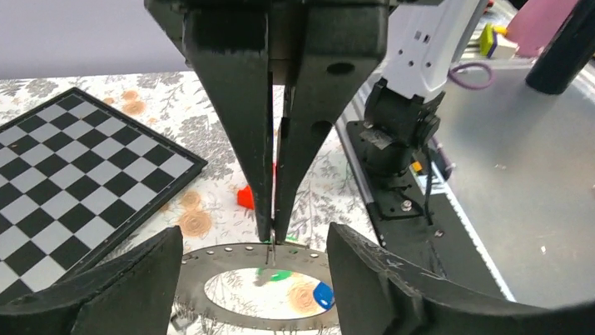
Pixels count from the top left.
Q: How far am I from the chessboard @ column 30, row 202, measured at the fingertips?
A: ~43.6 centimetres.
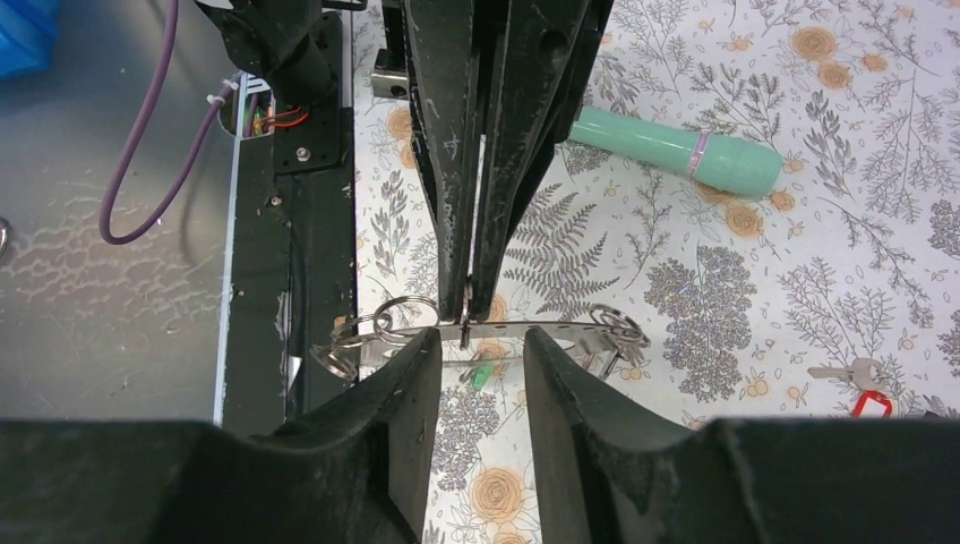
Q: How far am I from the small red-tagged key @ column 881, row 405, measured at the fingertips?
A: ~37.9 centimetres.
